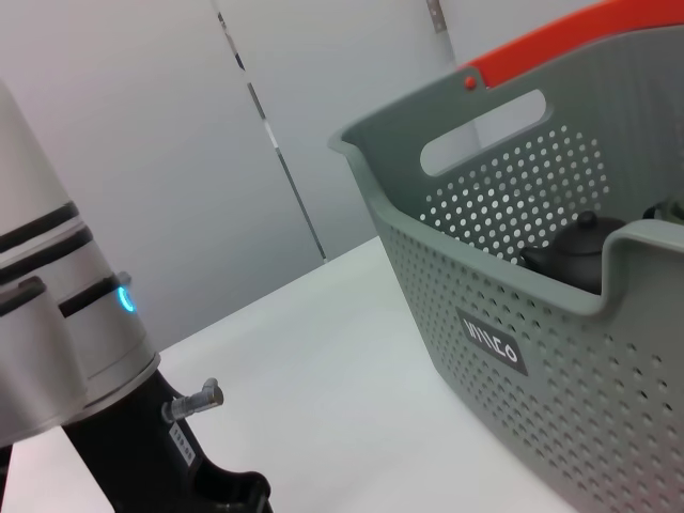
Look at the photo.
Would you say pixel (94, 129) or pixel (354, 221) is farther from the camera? It would be pixel (354, 221).
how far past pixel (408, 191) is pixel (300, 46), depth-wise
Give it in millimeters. About 280 mm.
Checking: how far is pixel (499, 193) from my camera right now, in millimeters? It's 489 mm away.
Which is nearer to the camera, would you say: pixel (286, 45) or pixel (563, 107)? Going with pixel (563, 107).
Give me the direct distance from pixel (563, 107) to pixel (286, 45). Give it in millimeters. About 367 mm.
